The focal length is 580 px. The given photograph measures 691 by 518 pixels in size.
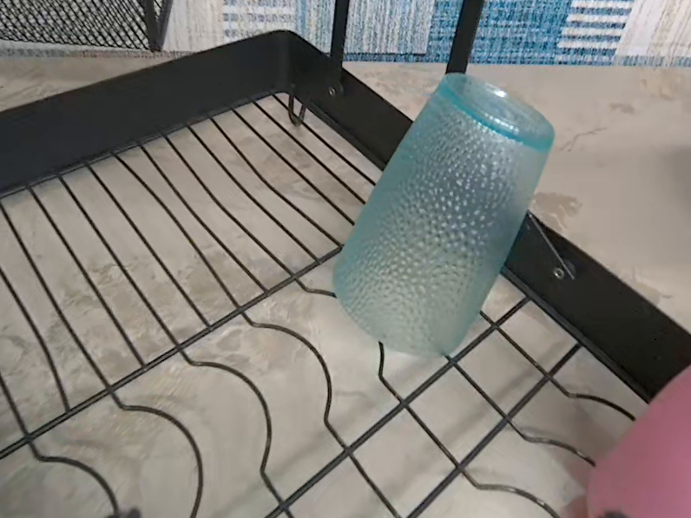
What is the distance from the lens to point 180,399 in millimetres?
287

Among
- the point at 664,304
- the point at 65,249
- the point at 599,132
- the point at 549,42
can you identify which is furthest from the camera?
the point at 549,42

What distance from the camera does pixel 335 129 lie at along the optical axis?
430mm

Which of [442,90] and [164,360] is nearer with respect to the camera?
[442,90]

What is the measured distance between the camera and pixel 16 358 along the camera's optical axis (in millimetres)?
294

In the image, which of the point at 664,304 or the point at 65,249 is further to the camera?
the point at 664,304

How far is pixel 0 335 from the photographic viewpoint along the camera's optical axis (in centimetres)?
30.1

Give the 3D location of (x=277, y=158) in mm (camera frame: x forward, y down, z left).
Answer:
(409, -68, 48)

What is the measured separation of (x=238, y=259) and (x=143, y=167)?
99 millimetres

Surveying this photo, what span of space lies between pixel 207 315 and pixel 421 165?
0.137m

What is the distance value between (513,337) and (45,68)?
41.0 centimetres

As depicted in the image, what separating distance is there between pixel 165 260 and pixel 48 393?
88mm

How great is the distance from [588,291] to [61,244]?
0.294m

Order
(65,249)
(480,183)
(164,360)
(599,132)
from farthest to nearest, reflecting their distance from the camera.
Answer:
(599,132) → (65,249) → (164,360) → (480,183)

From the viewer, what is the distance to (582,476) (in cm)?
27.7

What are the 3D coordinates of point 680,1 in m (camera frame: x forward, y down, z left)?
(0.550, -0.241, -0.334)

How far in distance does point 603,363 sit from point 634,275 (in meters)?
0.086

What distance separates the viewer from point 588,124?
480mm

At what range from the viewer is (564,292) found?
0.322 meters

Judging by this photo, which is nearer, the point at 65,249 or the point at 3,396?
the point at 3,396

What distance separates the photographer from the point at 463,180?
0.266 metres

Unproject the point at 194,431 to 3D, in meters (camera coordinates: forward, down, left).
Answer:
(0.277, 0.073, 0.069)

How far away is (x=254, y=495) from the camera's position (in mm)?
261
